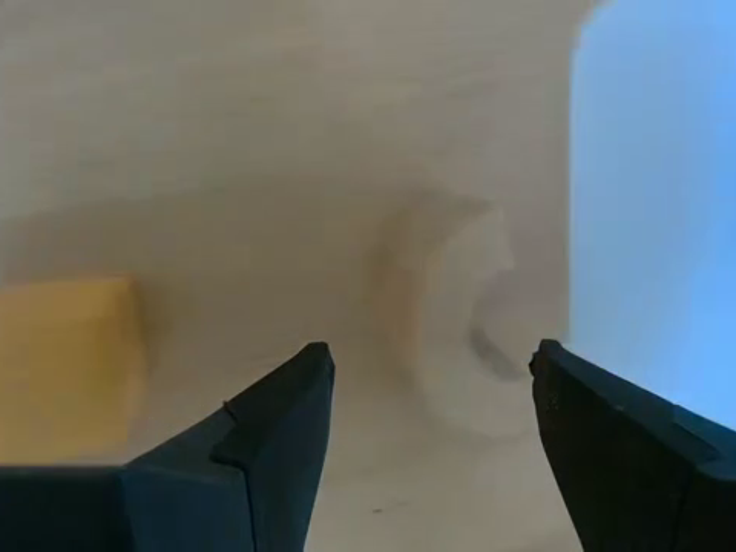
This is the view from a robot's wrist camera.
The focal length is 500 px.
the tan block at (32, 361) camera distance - 0.104 m.
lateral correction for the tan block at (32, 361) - 0.083 m left.
